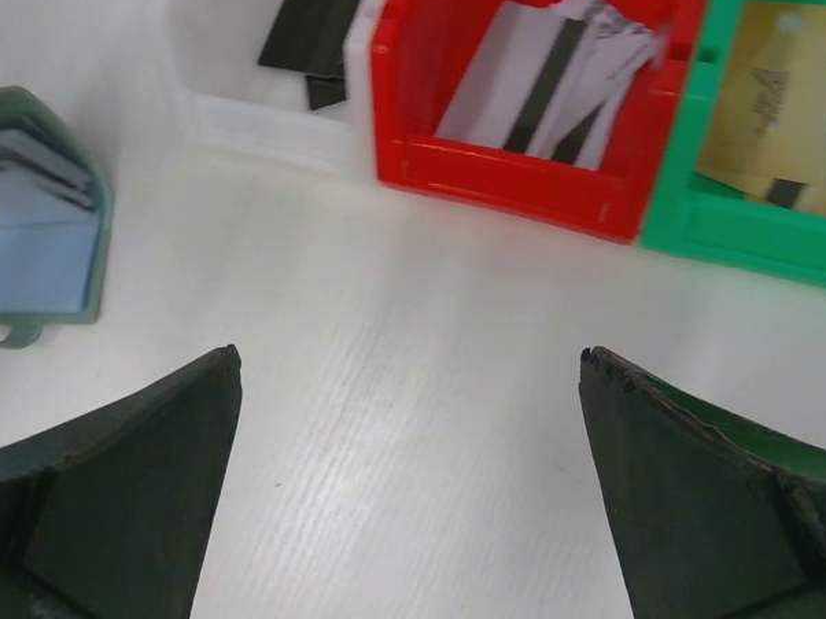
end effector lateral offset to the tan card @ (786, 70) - 167mm right
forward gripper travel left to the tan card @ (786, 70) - 160mm
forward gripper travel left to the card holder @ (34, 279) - 150mm
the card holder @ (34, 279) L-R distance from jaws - 229mm left
